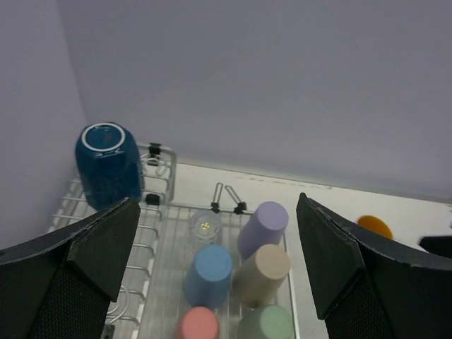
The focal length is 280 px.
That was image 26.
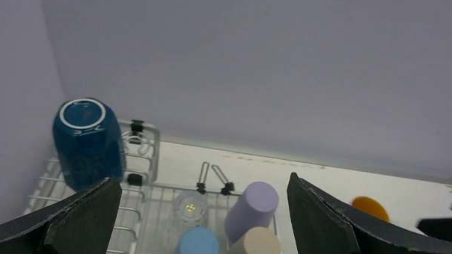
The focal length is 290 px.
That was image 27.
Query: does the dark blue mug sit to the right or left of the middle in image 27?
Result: Left.
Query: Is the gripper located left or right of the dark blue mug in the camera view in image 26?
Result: Right.
